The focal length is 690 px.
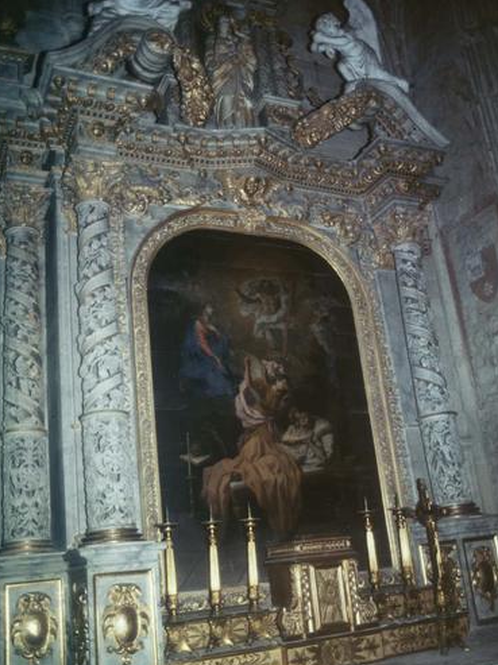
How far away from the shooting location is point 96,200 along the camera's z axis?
626cm

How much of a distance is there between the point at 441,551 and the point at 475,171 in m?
4.20

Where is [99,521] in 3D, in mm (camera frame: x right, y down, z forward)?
(-1126, 1419, 5232)

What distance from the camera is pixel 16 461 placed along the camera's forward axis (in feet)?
17.8

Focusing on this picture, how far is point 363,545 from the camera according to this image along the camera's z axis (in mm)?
6481

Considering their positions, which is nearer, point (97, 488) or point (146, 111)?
point (97, 488)

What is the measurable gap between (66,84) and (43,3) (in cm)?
200

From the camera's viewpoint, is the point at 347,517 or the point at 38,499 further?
the point at 347,517

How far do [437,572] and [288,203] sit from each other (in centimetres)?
403

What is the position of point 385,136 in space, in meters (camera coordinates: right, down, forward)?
(1.52, -2.18, 7.61)

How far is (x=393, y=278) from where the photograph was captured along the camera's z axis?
7868mm

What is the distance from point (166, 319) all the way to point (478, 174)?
4.01 metres

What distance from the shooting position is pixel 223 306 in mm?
6779

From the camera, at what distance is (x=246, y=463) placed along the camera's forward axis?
620cm

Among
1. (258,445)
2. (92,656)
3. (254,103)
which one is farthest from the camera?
(254,103)

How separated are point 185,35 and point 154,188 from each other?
2.07 m

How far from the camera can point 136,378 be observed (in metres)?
6.08

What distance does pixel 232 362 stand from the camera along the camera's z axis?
21.6 ft

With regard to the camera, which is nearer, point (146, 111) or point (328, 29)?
point (146, 111)

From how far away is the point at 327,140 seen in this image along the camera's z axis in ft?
27.0

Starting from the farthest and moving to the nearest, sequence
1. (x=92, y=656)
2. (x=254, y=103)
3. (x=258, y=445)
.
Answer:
1. (x=254, y=103)
2. (x=258, y=445)
3. (x=92, y=656)

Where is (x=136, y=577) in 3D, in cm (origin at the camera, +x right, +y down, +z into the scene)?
(-81, 178, 507)

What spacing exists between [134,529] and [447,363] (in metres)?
4.23
